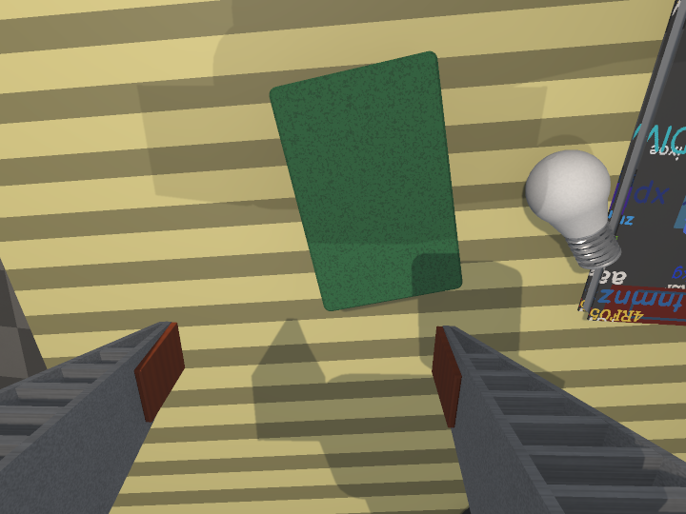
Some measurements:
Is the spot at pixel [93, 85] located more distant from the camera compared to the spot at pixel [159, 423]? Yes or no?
no
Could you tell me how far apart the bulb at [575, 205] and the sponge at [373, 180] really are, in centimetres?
7.5 centimeters
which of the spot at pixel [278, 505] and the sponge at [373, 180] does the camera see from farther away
the spot at pixel [278, 505]
